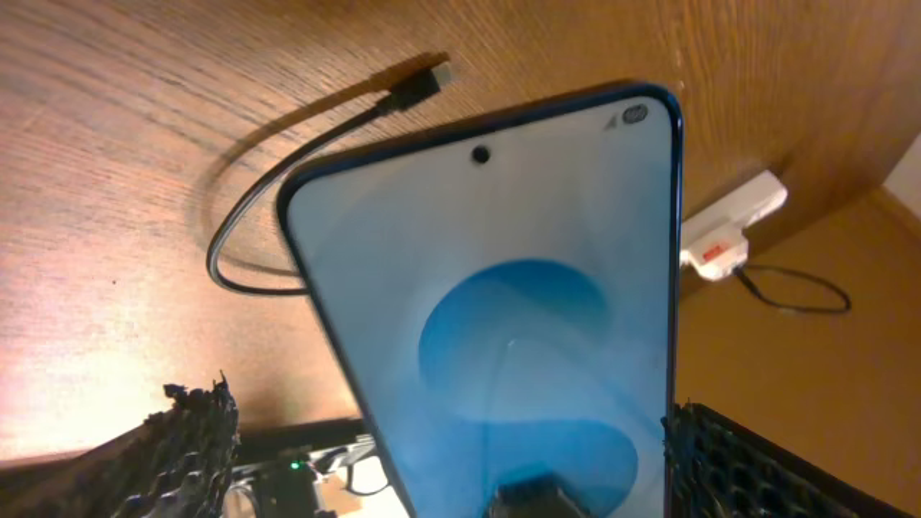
If a sideways scanning beam hits the phone after the white adapter, is it travelling toward the right or left?
left
Relative to the white adapter, does the phone belong to the foreground or the background of the shot?
the foreground
Which half of the photo should I crop off to remove the white adapter, right or left?
right
Moving at the same steady speed straight from the camera, which could the gripper reach last, the phone or the white adapter?
the white adapter
